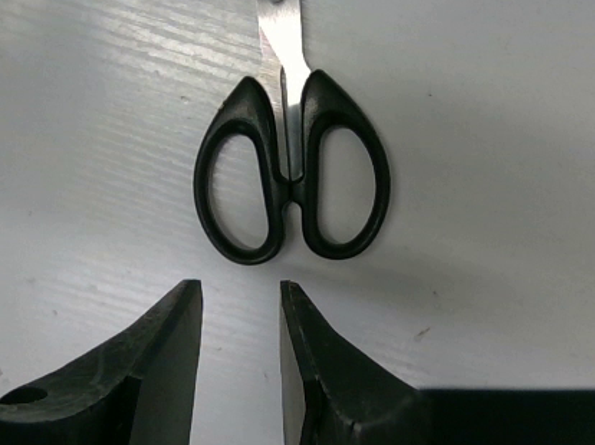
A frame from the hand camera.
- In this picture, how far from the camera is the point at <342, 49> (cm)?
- about 18.4 cm
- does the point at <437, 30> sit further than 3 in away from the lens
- yes
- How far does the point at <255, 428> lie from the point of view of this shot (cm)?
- about 21.1 cm
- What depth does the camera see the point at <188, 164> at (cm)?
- about 19.1 cm
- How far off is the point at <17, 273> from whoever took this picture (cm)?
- about 20.0 cm
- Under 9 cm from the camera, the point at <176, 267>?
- no
